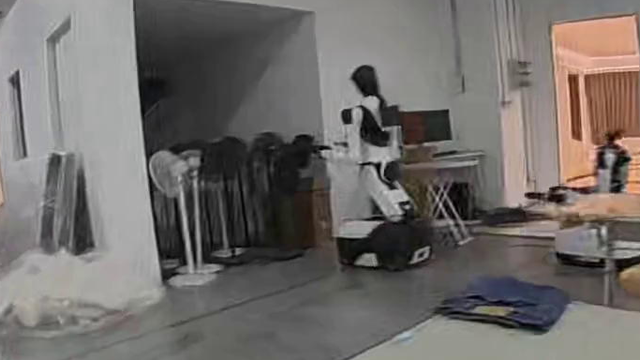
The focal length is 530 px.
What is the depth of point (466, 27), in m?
5.912
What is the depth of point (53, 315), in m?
3.052
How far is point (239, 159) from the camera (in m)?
4.612
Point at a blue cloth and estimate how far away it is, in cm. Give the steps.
Position in the image: (492, 298)
Edges: (459, 293), (564, 311)
Size in the image = √((564 − 459)² + (311 − 293)²) = 107 px
True size ≈ 23.9 cm
Distance from the camera = focal length × true size ÷ size in the image = 530 × 23.9 ÷ 107 = 118.4 cm
